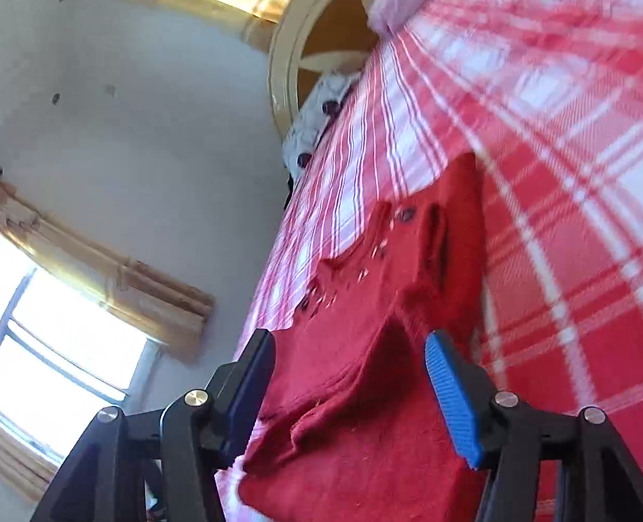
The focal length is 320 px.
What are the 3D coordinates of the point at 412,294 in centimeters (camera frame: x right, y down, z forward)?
(5.2, 2.0, 17.7)

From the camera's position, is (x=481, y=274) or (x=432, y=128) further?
(x=432, y=128)

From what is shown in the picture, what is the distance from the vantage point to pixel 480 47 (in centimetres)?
32.9

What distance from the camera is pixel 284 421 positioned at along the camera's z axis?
1.080 ft

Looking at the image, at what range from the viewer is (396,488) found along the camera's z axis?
0.156 meters

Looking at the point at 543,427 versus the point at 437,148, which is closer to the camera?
the point at 543,427

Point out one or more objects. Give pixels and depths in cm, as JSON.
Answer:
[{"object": "sweater", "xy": [321, 353], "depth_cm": 35.2}]

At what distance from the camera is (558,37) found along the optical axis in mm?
184

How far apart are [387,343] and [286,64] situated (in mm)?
1821

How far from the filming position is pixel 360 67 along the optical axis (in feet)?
4.915

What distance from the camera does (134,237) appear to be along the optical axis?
1.753 metres

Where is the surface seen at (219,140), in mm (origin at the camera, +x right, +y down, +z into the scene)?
(-741, -852, 2091)

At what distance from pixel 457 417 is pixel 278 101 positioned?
6.513 feet

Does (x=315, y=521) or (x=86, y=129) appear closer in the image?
(x=315, y=521)

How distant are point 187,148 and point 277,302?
6.381 feet

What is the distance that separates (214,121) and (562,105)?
7.234 feet

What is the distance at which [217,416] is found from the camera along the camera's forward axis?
0.074m

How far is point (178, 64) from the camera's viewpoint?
5.521 ft
